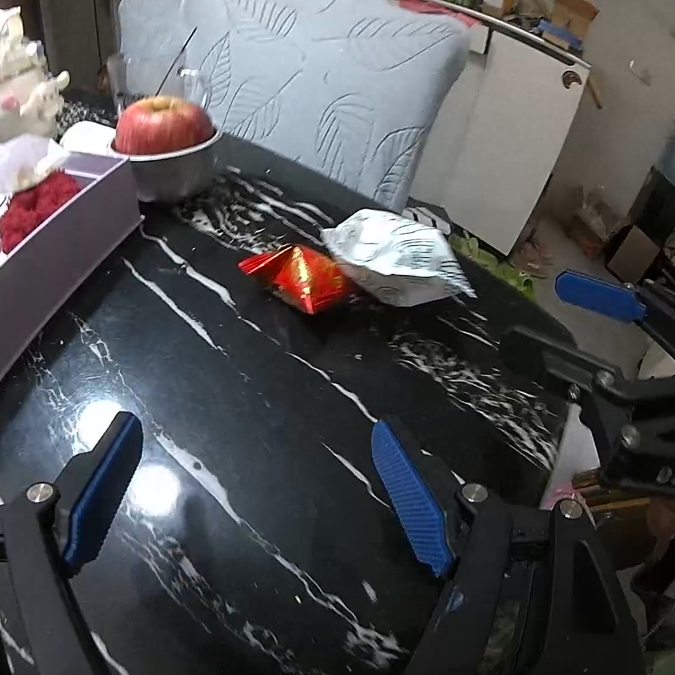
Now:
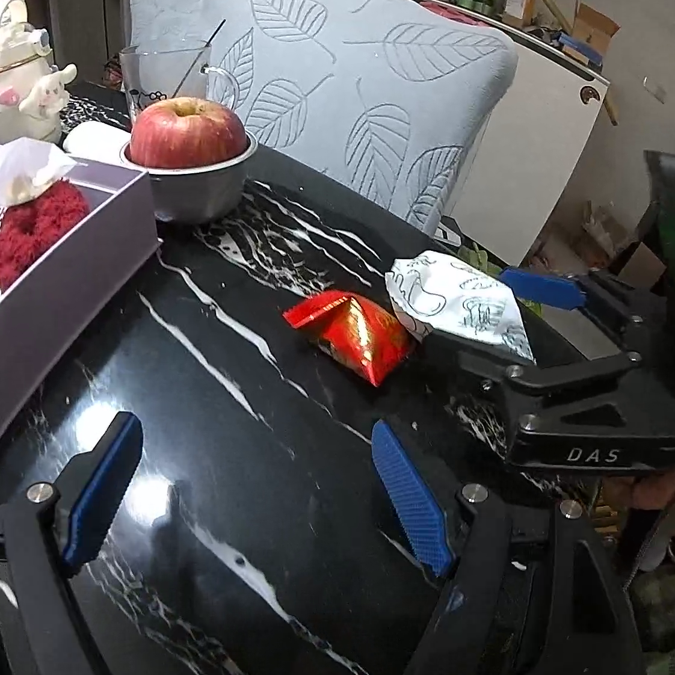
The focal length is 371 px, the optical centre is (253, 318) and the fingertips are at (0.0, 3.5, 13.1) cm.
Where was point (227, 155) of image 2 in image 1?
[194, 142]
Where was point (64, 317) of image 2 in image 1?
[60, 279]
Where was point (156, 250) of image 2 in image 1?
[139, 225]
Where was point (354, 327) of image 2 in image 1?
[296, 269]
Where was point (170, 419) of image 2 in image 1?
[149, 356]
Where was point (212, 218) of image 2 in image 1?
[187, 197]
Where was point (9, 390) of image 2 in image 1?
[13, 337]
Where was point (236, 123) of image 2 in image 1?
[204, 115]
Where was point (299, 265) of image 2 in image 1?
[260, 231]
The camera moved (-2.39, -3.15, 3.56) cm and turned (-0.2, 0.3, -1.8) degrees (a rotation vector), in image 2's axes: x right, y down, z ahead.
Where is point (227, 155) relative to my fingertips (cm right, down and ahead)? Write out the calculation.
Same point in image 1: (194, 142)
Lens distortion: too large to triangulate
Depth by eye: about 21.7 cm
Right of the camera: about -1.7 cm
Down from the camera: about -10.3 cm
From the fingertips = (right, down, depth) - fingertips = (-1.7, -10.3, 21.7) - (0.0, 3.5, 13.1) = (-1.7, -13.8, 8.6) cm
Would the fingertips close on that exact spot? no
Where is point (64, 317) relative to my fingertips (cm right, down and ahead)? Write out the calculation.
Same point in image 1: (60, 279)
Lens distortion: too large to triangulate
Depth by eye: about 17.9 cm
Right of the camera: about -10.0 cm
Down from the camera: about 0.0 cm
From the fingertips = (right, down, depth) - fingertips = (-10.0, 0.0, 17.9) - (0.0, 3.5, 13.1) = (-10.0, -3.5, 4.8) cm
Would the fingertips close on that exact spot? no
